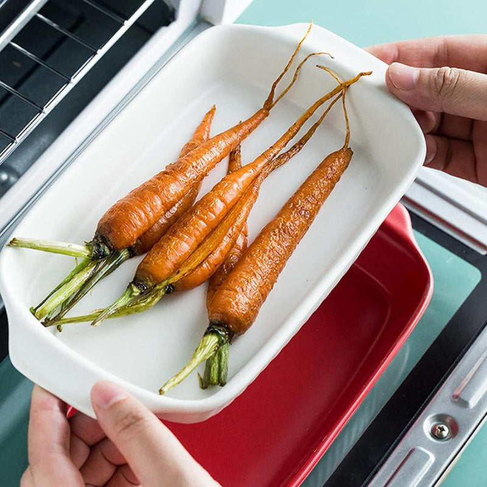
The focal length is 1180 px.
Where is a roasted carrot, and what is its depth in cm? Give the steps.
Position in the image: (262, 269)
Edges: (164, 391), (344, 87)
Size in pixels = √((344 - 164)² + (391 - 87)²) = 353 px
Real size ≈ 17.0 cm
Distance from the camera = focal length · real size / size in pixels = 1180 · 17.0 / 353 = 56.8 cm
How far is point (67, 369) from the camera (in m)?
0.51
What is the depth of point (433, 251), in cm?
70.3
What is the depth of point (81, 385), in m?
0.51
